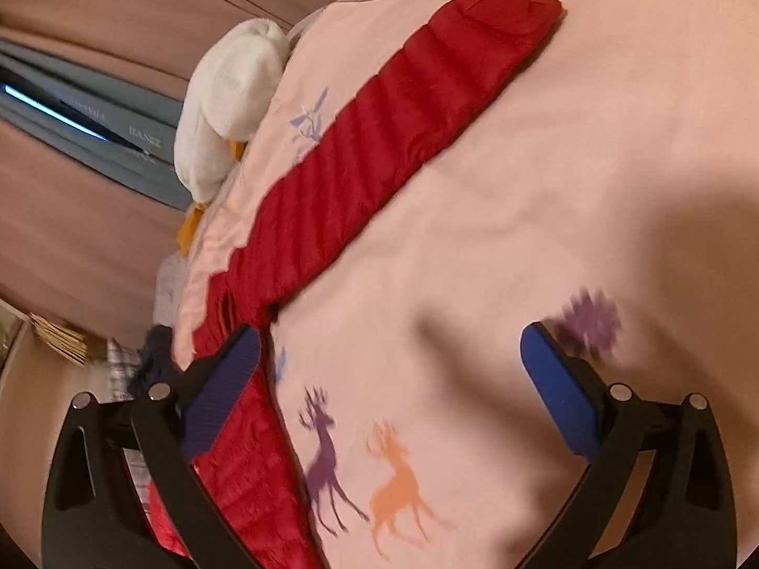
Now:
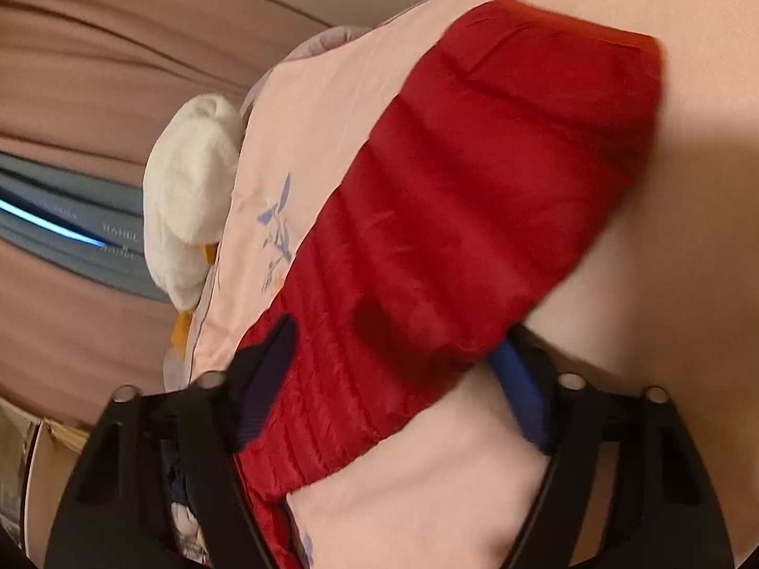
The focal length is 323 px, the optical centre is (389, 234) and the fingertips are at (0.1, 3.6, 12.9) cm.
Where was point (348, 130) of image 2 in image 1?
[386, 48]
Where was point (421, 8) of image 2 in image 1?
out of view
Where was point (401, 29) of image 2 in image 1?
out of view
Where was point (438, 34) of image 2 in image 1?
out of view
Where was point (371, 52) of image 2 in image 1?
[412, 2]
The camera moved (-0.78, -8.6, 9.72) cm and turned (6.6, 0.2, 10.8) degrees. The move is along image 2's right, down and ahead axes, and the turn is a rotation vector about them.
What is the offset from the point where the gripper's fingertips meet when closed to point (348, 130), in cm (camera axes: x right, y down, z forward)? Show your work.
In image 1: (386, 48)
Lens distortion: too large to triangulate
Depth by eye ≈ 26.4 cm
Right of the camera ≈ -3.5 cm
Down from the camera ≈ -8.8 cm
Offset = (right, down, depth) - fingertips = (-3.5, -8.8, 26.4) - (0.1, 3.6, 12.9) = (-3.6, -12.4, 13.5) cm
Between the fingers? no
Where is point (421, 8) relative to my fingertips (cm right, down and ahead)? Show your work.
In image 1: out of view, so can't triangulate
Depth by eye ≈ 21.0 cm
Right of the camera ≈ 2.5 cm
Down from the camera ≈ -18.0 cm
Offset = (right, down, depth) - fingertips = (2.5, -18.0, 21.0) - (0.1, 3.6, 12.9) = (2.4, -21.6, 8.1) cm
Between the fingers? no
